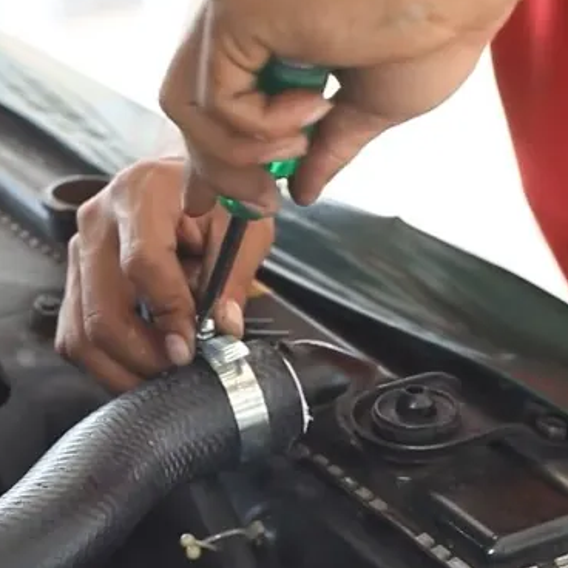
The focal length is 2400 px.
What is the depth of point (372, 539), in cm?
97.3
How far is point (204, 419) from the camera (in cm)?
97.6
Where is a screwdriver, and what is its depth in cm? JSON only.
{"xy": [277, 170], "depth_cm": 92.6}
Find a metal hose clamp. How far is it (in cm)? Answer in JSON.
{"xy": [240, 392], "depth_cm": 98.4}
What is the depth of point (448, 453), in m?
0.987
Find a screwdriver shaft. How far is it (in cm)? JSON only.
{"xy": [219, 269], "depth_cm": 100.8}
